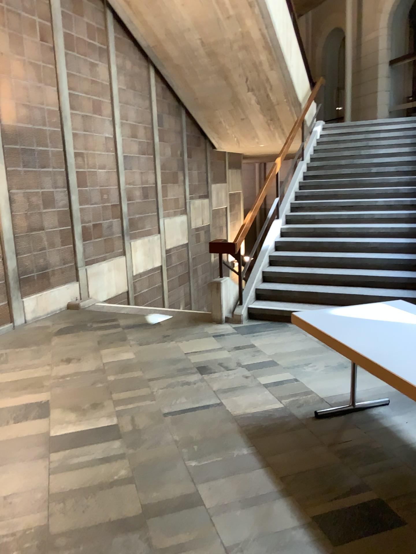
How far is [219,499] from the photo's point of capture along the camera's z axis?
234 cm

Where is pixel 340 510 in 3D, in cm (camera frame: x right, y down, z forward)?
(65, 117, 225)

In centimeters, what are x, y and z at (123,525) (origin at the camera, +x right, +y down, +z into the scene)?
(-40, 122, 219)

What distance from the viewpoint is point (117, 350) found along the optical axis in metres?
4.46

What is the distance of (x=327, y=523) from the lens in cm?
217

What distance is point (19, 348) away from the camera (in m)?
4.64

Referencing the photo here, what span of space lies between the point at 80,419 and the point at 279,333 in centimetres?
236

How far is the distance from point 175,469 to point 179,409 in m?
0.70

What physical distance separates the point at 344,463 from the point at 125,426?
141cm

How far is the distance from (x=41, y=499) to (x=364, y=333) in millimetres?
1959

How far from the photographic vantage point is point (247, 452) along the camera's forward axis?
108 inches

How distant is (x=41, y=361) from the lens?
428 cm

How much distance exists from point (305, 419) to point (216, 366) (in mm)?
1123

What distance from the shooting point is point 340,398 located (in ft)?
11.1

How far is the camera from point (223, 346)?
4500 millimetres

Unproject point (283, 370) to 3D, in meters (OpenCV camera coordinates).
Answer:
(0.65, 0.84, 3.91)

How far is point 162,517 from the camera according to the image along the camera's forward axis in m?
2.24
